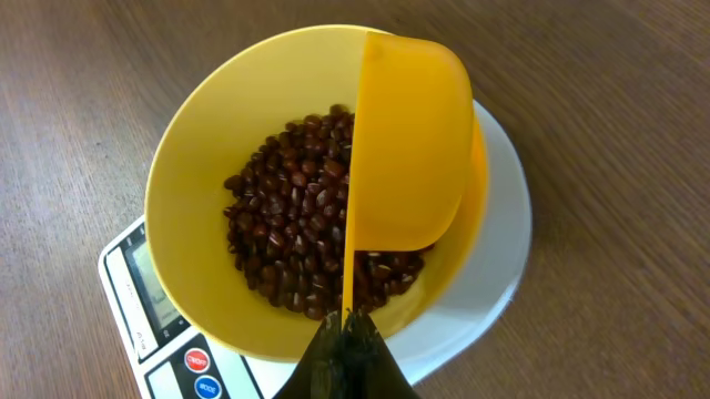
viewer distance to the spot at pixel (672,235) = 167 mm
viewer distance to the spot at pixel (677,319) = 157 mm
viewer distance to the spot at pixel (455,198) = 101 mm
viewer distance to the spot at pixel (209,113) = 147 mm
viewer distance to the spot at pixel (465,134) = 102 mm
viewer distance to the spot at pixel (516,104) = 202 mm
